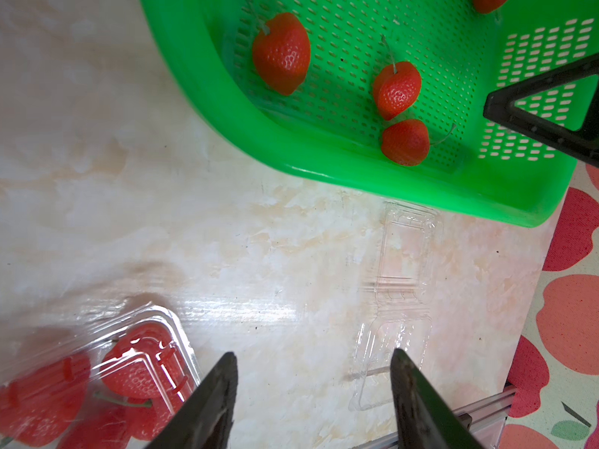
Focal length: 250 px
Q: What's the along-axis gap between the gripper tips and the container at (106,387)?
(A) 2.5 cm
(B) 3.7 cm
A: (B) 3.7 cm
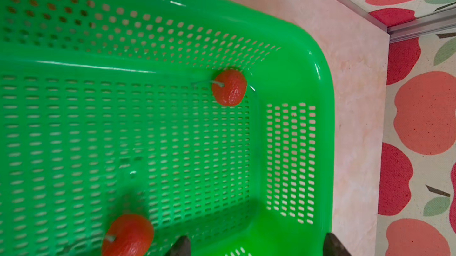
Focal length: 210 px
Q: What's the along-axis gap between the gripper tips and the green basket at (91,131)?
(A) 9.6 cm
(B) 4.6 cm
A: (A) 9.6 cm
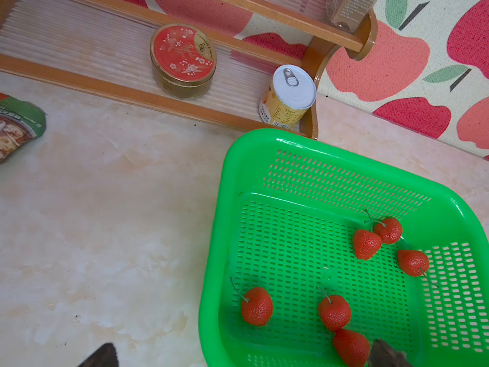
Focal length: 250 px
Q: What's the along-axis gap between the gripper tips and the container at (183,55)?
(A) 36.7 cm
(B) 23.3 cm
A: (A) 36.7 cm
